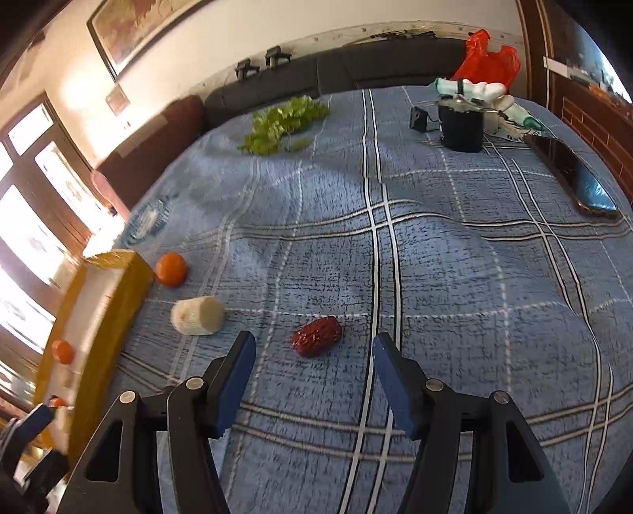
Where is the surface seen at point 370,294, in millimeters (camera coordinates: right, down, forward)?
(37, 14, 153)

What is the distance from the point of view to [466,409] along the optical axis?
0.062 metres

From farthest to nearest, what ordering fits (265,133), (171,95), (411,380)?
(171,95)
(265,133)
(411,380)

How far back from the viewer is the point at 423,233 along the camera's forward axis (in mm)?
151

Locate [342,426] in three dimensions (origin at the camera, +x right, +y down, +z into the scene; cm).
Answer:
(1.6, 8.3, 11.3)

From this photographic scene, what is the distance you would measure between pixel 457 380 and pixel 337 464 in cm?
7.9

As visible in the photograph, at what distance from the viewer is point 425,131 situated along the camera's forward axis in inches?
9.89

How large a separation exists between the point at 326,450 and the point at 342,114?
0.454 m

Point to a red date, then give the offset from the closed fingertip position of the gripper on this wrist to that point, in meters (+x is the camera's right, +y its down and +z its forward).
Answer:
(316,337), offset (0.001, 0.000, 0.005)

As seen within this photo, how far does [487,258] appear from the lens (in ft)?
0.396

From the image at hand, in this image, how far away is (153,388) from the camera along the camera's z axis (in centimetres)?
15.9

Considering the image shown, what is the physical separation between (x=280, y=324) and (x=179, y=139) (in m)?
1.634

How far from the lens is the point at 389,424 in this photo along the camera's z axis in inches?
4.16

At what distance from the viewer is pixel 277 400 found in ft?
0.432

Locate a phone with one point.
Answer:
(573, 176)

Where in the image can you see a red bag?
[488,59]

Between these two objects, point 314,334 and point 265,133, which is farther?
point 265,133

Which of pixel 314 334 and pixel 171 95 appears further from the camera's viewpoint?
pixel 171 95

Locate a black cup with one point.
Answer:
[461,127]

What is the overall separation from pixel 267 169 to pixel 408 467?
31.4cm

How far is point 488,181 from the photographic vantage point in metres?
0.170
